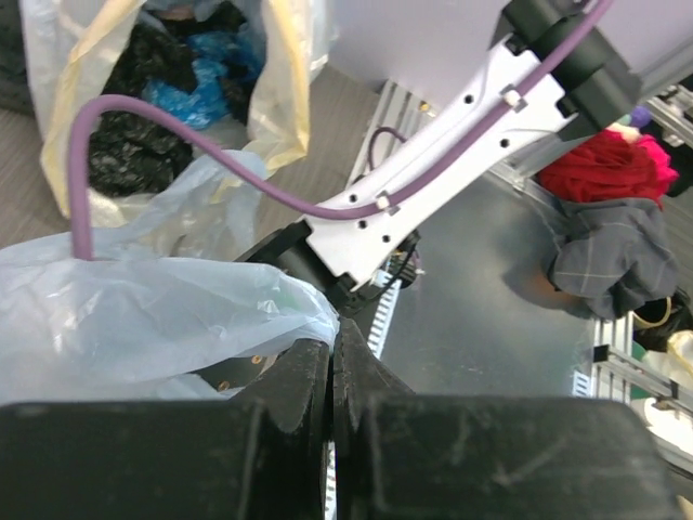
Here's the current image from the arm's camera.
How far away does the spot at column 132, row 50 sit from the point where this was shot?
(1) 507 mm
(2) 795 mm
1
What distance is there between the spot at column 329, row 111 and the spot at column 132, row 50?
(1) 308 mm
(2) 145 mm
1
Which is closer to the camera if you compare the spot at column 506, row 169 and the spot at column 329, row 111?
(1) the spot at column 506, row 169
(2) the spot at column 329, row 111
2
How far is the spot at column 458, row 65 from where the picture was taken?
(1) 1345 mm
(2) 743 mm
2
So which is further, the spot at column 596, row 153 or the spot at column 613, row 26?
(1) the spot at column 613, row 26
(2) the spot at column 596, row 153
2
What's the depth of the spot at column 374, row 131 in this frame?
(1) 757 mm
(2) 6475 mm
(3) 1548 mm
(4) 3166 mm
1
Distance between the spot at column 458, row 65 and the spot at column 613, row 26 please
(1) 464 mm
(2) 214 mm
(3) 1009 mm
2
